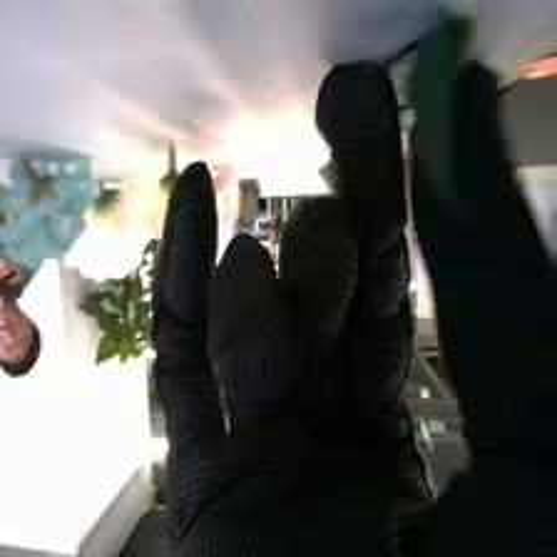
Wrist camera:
the surface at (100, 225) ↔ the surface at (21, 212) distance (millimeters): 62
camera-to-surface at (100, 225) distance (millimeters): 200
the surface at (21, 212) range from camera (millimeters): 138
